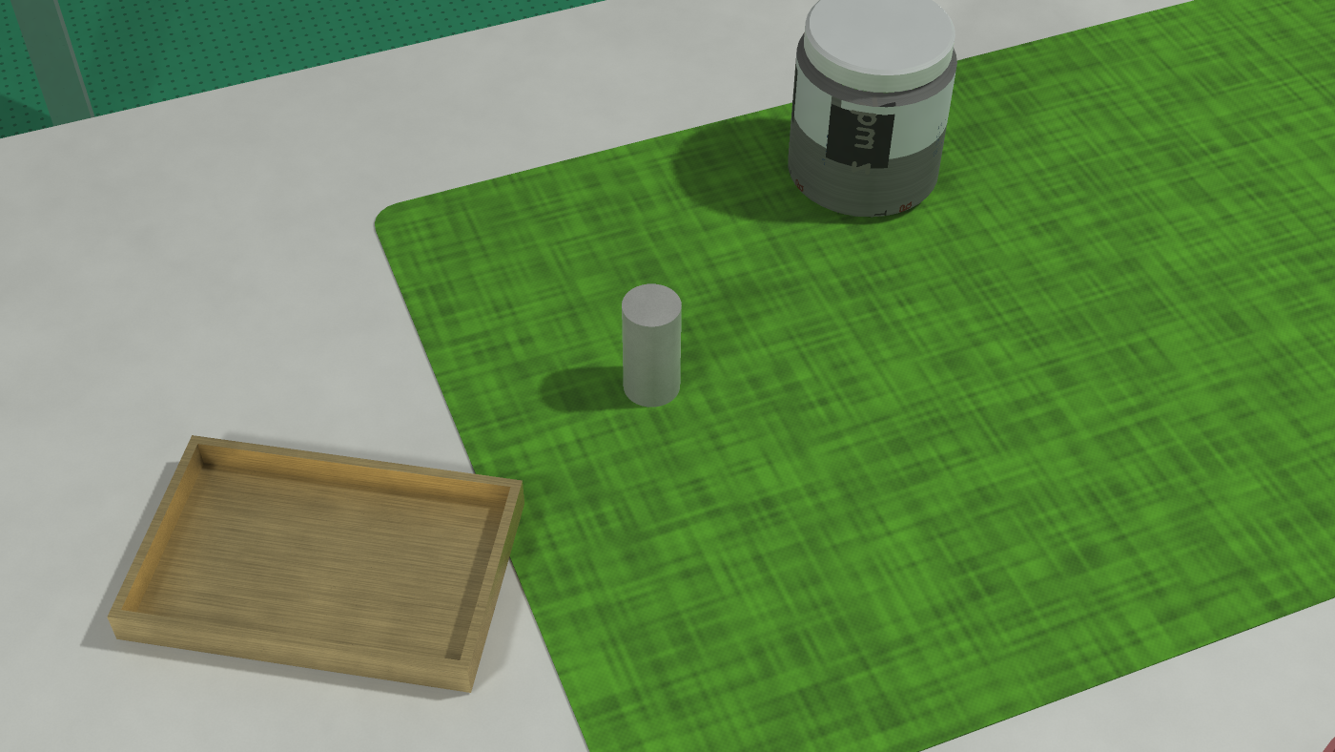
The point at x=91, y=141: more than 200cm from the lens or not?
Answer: No.
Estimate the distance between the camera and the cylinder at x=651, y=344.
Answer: Approximately 80.6cm.
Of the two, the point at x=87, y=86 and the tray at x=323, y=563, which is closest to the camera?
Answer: The tray at x=323, y=563.
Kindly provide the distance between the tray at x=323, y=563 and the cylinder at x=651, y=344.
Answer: Approximately 18.7cm.
